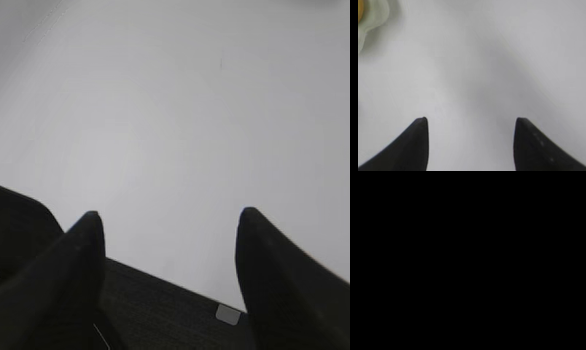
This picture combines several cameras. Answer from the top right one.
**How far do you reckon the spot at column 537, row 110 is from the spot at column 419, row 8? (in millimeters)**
about 257 millimeters

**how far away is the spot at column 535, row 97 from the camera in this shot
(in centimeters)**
about 38.3 centimeters

